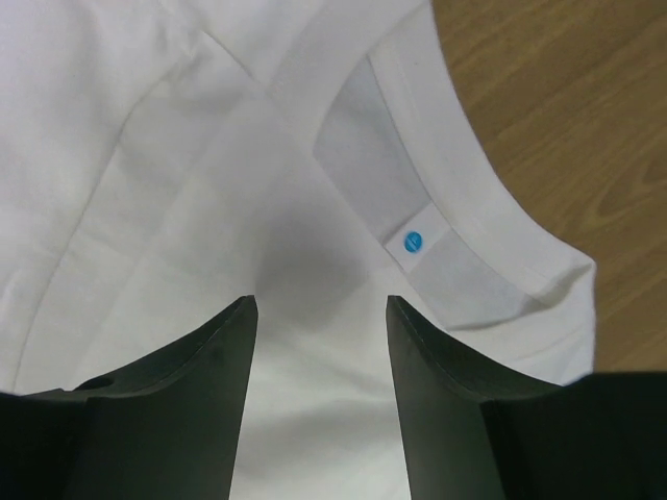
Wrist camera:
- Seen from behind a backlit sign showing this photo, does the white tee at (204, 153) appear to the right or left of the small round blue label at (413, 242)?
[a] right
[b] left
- a
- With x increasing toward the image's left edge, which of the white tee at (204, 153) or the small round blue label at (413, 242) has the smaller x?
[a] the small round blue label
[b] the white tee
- a
